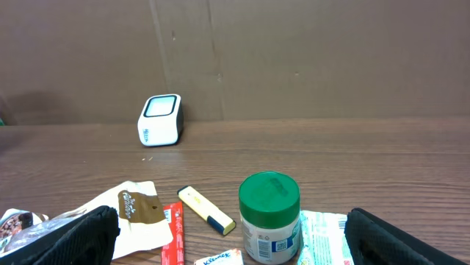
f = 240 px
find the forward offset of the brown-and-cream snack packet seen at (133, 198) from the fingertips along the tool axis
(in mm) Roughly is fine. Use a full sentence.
Depth-wise, along the approach, the brown-and-cream snack packet seen at (133, 198) lies in front of the fingers by 207 mm.

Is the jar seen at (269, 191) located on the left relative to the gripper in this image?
No

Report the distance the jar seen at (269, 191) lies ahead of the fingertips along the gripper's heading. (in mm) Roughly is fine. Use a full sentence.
The jar seen at (269, 191) lies ahead of the gripper tips, along the gripper axis, by 132 mm.

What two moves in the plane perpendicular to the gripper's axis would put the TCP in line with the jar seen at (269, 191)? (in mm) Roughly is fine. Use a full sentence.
The alignment correction needed for the jar seen at (269, 191) in the gripper's frame is 38 mm right and 91 mm down.

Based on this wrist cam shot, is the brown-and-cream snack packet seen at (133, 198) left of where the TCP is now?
Yes

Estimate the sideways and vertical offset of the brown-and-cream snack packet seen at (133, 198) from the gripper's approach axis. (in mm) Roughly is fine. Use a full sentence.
The sideways and vertical offset from the gripper's axis to the brown-and-cream snack packet seen at (133, 198) is 150 mm left and 166 mm down.

